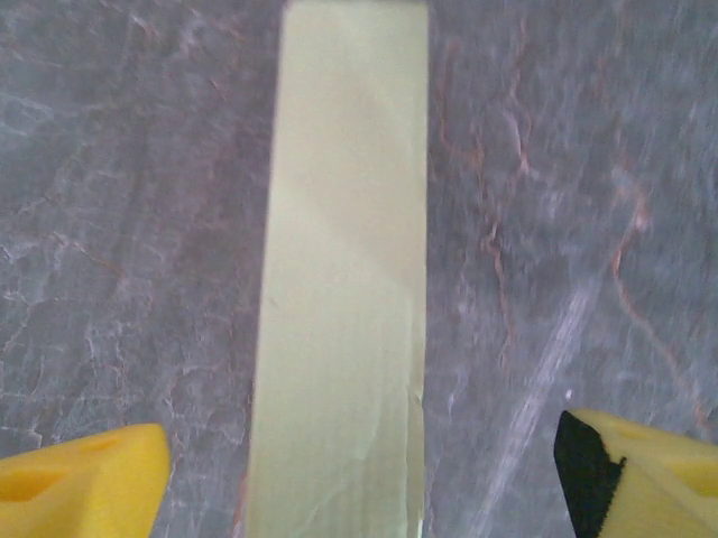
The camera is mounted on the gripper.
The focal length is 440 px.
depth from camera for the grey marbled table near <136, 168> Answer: 21.9cm
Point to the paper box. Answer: <342, 281>
